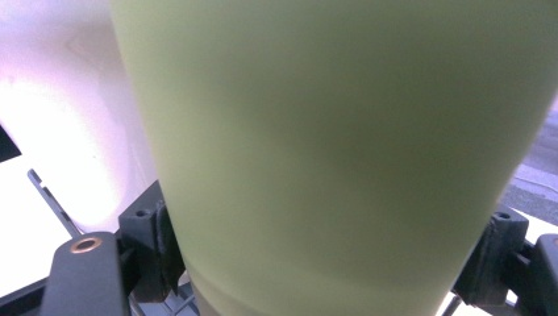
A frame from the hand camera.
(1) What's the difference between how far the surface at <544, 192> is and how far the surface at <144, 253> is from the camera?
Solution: 119.0 centimeters
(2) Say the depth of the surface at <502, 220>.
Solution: 6.5 centimeters
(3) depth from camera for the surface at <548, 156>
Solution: 146.3 centimeters
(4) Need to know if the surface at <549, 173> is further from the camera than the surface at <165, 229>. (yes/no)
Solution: Yes
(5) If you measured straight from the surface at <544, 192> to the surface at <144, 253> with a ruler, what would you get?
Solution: 170.1 centimeters
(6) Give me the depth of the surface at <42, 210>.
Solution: 28.0 centimeters
